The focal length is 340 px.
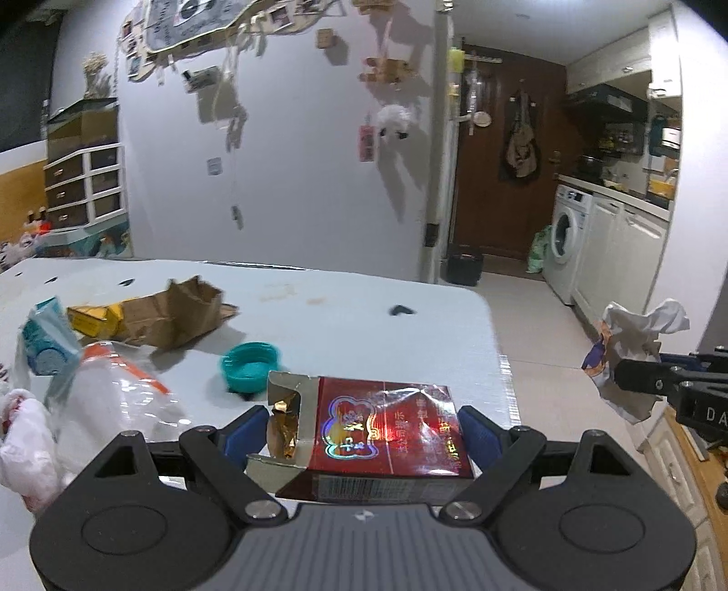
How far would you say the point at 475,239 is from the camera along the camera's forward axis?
2.87 m

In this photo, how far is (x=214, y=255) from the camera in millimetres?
1092

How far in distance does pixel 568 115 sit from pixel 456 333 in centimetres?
310.0

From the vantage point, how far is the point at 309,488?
11.1 cm

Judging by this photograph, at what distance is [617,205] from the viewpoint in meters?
1.41

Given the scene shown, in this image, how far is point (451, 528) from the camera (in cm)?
5.5

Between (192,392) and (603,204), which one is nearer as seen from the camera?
(192,392)

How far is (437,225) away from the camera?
3.099ft

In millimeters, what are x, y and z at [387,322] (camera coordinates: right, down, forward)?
(26, -10, 354)

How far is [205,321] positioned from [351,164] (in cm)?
72.5

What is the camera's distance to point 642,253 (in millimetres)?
1199

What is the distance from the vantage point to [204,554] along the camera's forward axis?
0.04 metres

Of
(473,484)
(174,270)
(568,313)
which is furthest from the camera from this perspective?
(568,313)

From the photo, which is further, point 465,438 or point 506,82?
point 506,82

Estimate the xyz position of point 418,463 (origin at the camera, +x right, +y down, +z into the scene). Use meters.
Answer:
(0.020, 0.047, 0.114)

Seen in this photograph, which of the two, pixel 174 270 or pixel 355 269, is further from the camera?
pixel 355 269

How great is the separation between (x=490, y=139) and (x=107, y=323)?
117.48 inches

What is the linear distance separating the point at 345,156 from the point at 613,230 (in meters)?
1.61

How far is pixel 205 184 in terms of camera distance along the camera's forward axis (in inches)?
37.92

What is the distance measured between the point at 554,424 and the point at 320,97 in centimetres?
143.8

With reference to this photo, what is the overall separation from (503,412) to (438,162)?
2.618 ft

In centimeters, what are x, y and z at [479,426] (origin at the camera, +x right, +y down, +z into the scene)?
(4.3, 3.5, 11.8)

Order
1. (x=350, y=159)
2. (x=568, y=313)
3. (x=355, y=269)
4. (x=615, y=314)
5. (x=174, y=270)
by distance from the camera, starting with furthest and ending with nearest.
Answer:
1. (x=568, y=313)
2. (x=355, y=269)
3. (x=350, y=159)
4. (x=174, y=270)
5. (x=615, y=314)
